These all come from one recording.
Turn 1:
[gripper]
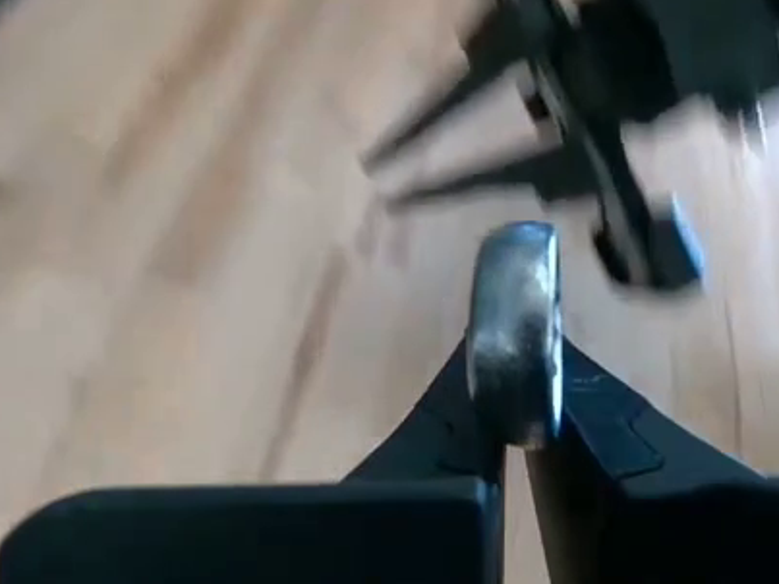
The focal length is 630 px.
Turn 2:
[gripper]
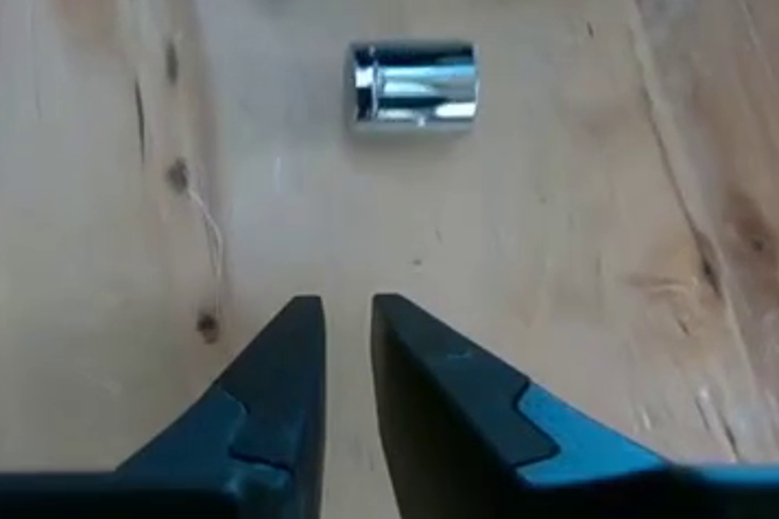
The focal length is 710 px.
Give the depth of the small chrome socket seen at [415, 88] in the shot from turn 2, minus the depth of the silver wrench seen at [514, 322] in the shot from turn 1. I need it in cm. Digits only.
5.3
